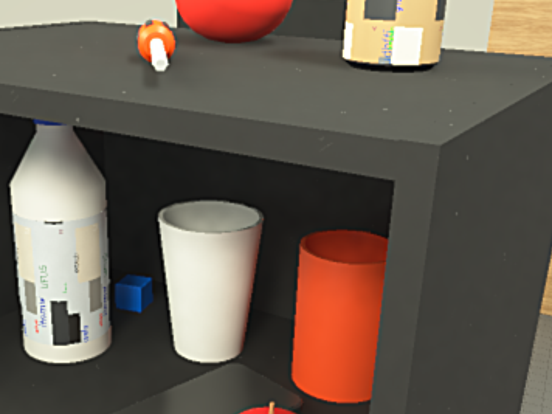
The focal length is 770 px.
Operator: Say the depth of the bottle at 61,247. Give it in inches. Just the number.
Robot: 21.5
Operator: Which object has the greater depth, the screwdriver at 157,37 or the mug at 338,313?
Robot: mug
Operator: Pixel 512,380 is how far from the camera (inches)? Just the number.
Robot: 20.3
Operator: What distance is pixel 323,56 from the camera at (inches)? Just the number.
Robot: 19.3
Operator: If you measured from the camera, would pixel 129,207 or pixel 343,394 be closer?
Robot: pixel 343,394
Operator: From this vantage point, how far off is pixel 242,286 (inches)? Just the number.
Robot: 22.6
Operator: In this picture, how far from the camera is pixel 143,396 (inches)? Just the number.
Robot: 21.1
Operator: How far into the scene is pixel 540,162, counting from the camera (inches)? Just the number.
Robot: 17.0
